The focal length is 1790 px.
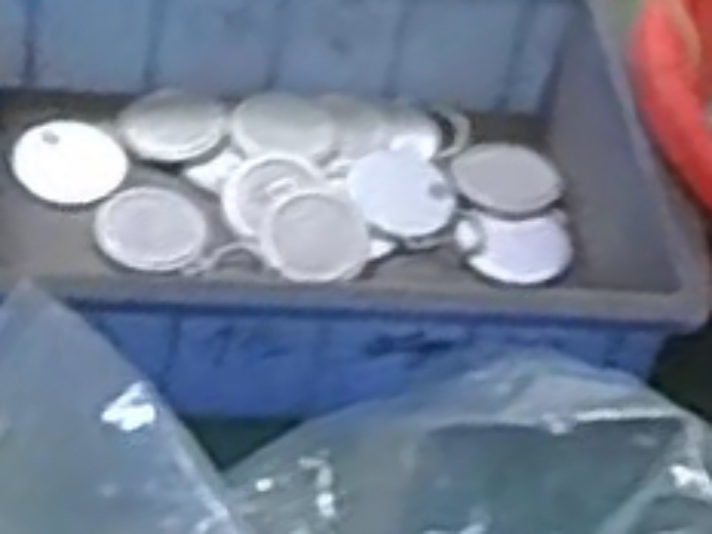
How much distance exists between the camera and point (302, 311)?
565 mm

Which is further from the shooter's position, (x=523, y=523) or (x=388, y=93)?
(x=388, y=93)

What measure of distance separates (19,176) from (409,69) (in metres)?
0.16

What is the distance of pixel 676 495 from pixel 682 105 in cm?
17.9

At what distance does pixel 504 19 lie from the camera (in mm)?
686

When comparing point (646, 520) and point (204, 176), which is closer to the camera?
point (646, 520)

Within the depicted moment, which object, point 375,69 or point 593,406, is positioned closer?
point 593,406

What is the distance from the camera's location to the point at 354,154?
26.77 inches

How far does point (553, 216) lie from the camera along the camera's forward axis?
678 millimetres

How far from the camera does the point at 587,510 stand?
1.634 ft

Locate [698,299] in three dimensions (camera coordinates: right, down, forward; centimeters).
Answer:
(10.7, 1.0, 57.9)

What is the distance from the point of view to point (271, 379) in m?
0.58

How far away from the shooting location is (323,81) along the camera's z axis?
69.4 centimetres

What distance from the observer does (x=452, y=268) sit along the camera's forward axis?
2.151 feet

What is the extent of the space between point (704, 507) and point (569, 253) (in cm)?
20.7

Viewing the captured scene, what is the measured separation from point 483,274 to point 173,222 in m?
0.11

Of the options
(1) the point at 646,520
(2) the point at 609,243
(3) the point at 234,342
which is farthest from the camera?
(2) the point at 609,243

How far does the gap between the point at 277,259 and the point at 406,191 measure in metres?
0.06

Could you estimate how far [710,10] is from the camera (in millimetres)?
683

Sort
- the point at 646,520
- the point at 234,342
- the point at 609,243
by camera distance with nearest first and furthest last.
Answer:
1. the point at 646,520
2. the point at 234,342
3. the point at 609,243

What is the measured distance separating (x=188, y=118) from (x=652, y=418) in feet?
0.83

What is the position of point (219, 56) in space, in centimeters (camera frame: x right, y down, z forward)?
(-5.2, -8.0, 68.2)

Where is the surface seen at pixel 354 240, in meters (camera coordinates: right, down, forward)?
(-0.001, -0.009, 0.647)
